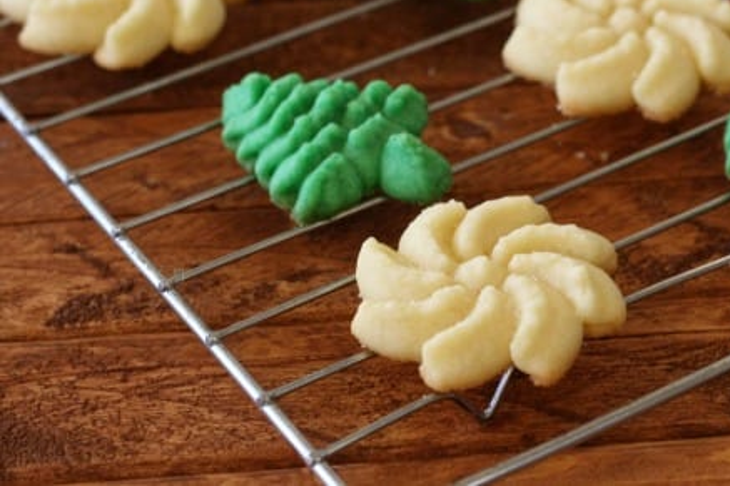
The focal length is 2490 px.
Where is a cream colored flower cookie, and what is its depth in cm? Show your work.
Location: (486, 293)
Edge pixels: (359, 306), (613, 286)
Apparent size = sqrt((613 - 359)**2 + (306 - 286)**2) = 255 px
Actual size ~ 4.5 cm
Depth = focal length * actual size / apparent size = 2490 * 4.5 / 255 = 43.9 cm
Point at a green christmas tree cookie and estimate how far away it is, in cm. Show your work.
Location: (331, 142)
Edge pixels: (223, 122), (448, 164)
Apparent size = sqrt((448 - 223)**2 + (164 - 122)**2) = 229 px
Actual size ~ 4.3 cm
Depth = focal length * actual size / apparent size = 2490 * 4.3 / 229 = 46.8 cm
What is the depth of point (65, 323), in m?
0.45
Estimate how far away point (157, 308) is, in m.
0.46
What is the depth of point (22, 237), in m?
0.47
